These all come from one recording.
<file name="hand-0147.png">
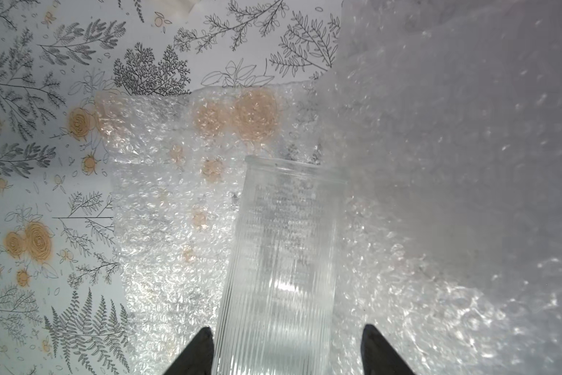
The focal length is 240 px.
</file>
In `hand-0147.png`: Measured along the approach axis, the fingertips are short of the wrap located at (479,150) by 9.5cm.
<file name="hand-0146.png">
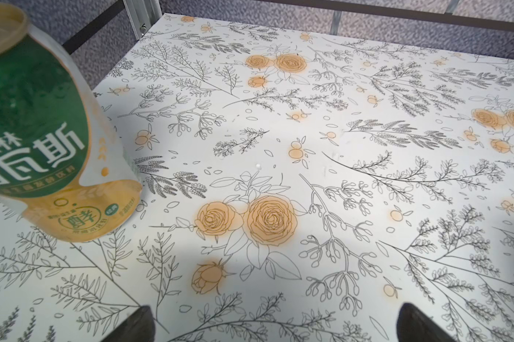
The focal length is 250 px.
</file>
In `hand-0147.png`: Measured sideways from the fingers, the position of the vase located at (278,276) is 0.6cm left.
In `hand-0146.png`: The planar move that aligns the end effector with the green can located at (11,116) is 10.1cm left and 6.4cm up.
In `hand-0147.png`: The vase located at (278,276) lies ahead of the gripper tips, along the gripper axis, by 9.4cm.
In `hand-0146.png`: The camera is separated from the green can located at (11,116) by 9.5cm.
